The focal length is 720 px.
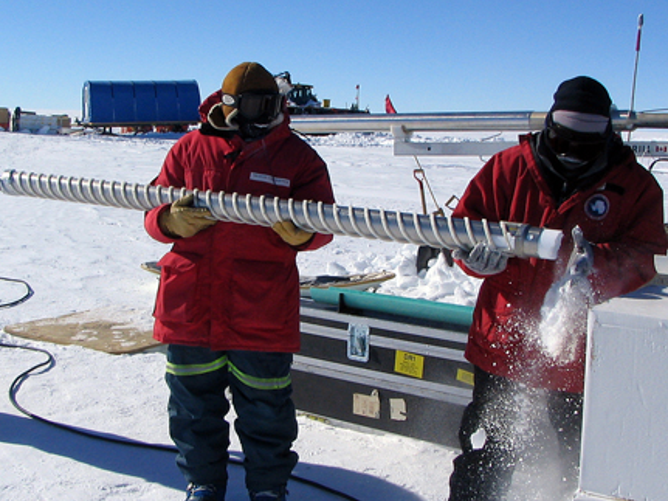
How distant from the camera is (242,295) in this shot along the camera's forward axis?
2.62m

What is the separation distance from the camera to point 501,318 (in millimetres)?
2381

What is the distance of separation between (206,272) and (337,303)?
123 cm

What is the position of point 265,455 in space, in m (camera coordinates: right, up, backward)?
(-0.26, -0.78, -2.71)

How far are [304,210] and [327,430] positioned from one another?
67.3 inches

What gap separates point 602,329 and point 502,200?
0.90m

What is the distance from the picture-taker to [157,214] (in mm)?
2565

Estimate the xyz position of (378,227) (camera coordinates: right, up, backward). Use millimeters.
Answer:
(138, 71, -2228)

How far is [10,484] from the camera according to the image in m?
2.97

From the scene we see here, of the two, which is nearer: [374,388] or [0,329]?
[374,388]

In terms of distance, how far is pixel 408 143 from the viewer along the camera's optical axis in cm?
360

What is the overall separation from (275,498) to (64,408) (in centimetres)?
169

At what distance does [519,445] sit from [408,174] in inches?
577

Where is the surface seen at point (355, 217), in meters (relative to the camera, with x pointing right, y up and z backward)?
(0.07, 0.10, -2.26)

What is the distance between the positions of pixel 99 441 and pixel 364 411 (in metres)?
1.31

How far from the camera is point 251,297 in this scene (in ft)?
8.62

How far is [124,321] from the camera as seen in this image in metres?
5.41

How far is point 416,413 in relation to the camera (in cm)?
339

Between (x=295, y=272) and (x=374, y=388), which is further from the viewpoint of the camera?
(x=374, y=388)

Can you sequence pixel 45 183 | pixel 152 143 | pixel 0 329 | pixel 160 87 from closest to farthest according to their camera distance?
pixel 45 183, pixel 0 329, pixel 152 143, pixel 160 87

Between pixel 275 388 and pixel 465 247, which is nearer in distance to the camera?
pixel 465 247

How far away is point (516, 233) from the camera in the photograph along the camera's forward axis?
1968mm

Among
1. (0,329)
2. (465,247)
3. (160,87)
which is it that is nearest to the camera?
(465,247)
